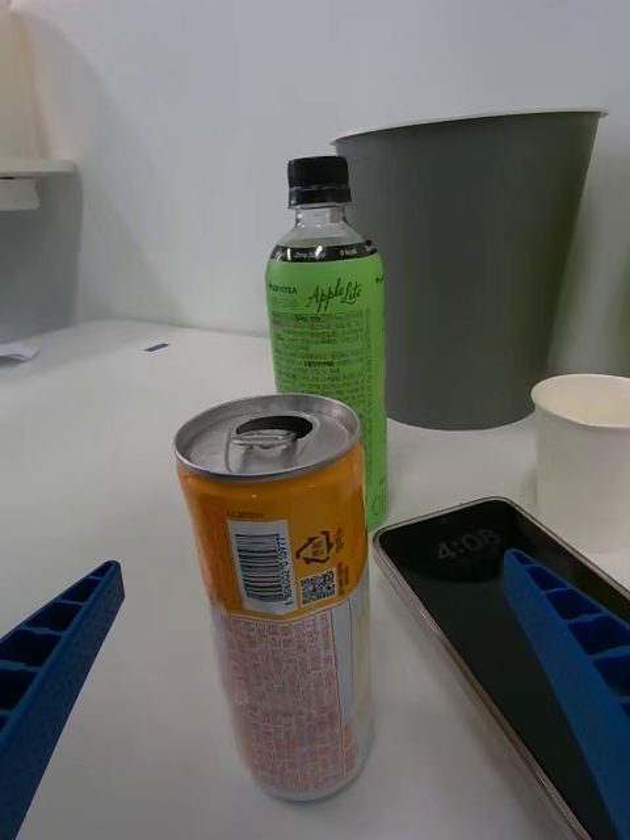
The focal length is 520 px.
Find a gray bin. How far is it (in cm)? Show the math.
Position in the image: (478, 261)
Opposite edges: (467, 119), (504, 424)
Span in the image = √((504 − 467)² + (424 − 119)²) = 307 px
True span ≈ 23.2 cm
Depth = focal length × true span / span in the image = 520 × 23.2 / 307 = 39.3 cm
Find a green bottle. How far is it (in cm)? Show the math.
Position in the image: (327, 328)
Opposite edges: (272, 346), (385, 342)
Span in the image = √((385 − 272)² + (346 − 342)²) = 113 px
True span ≈ 6.0 cm
Depth = focal length × true span / span in the image = 520 × 6.0 / 113 = 27.6 cm
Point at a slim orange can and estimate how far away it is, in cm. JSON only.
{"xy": [288, 591], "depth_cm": 13.5}
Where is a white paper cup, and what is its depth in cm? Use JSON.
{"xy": [587, 453], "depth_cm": 25.3}
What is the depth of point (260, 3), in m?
0.567
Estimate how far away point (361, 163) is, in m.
0.362
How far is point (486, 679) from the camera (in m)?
0.174
